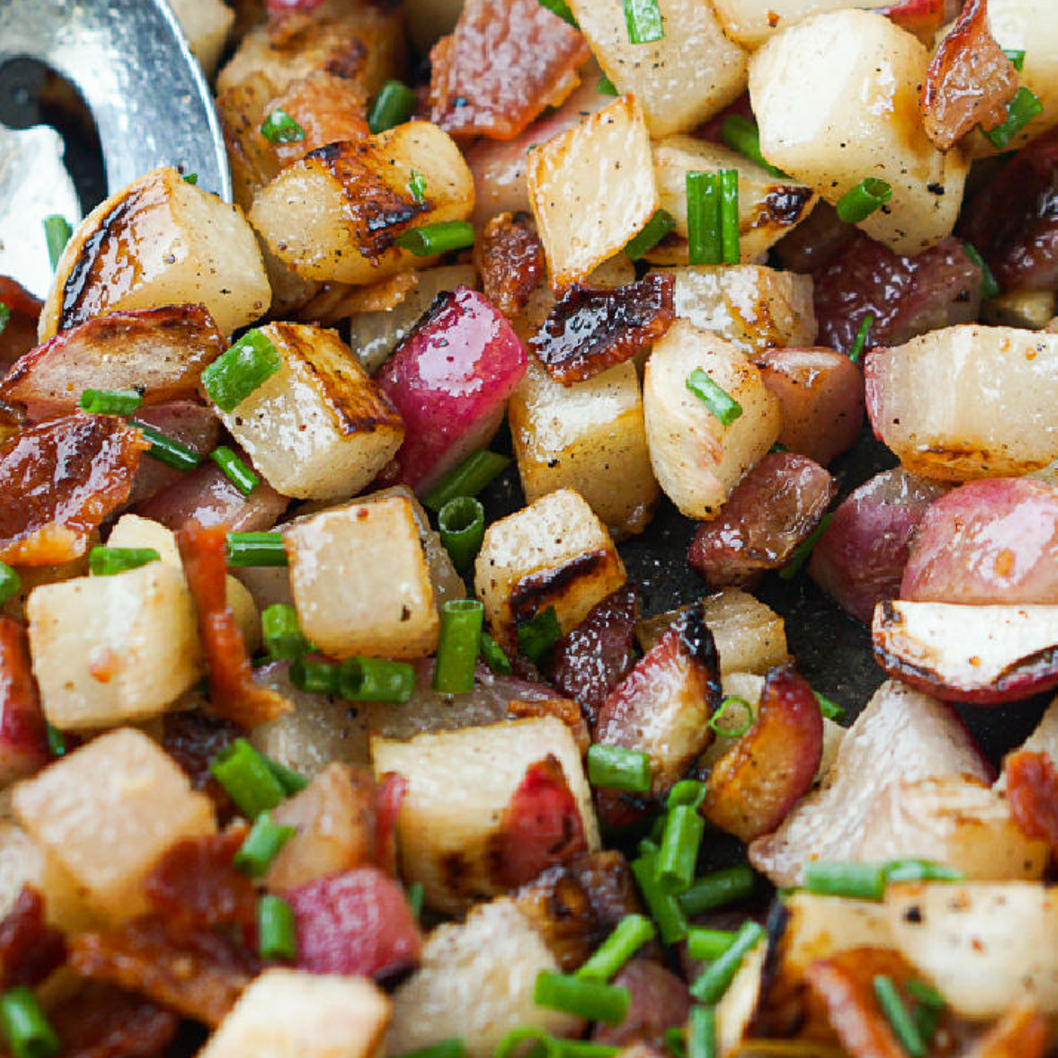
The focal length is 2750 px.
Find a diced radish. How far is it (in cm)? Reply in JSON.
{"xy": [451, 383], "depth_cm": 28.1}
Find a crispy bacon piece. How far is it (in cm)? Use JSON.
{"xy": [223, 630], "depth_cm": 25.5}
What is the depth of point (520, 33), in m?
0.302
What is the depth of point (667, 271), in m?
0.287
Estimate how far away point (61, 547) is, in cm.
26.4
